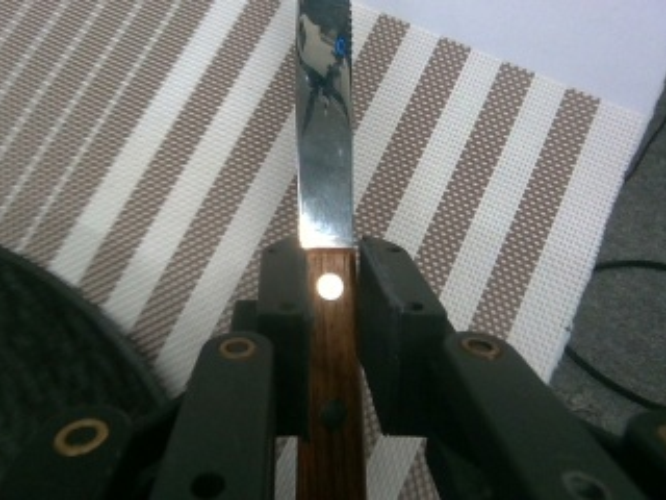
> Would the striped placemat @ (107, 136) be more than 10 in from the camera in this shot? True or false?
False
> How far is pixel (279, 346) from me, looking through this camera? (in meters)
0.073 m
